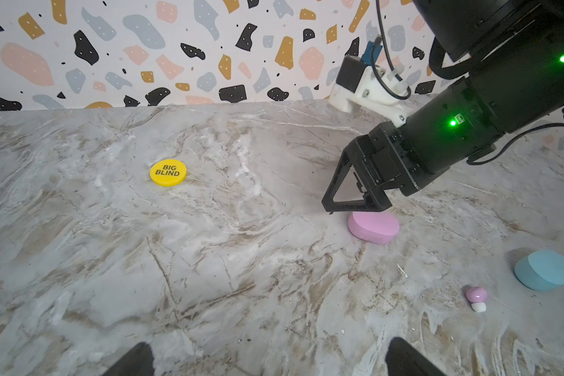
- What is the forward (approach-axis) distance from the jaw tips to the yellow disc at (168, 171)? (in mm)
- It's 276mm.
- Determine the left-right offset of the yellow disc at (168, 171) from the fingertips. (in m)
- Looks like 0.141m to the left.
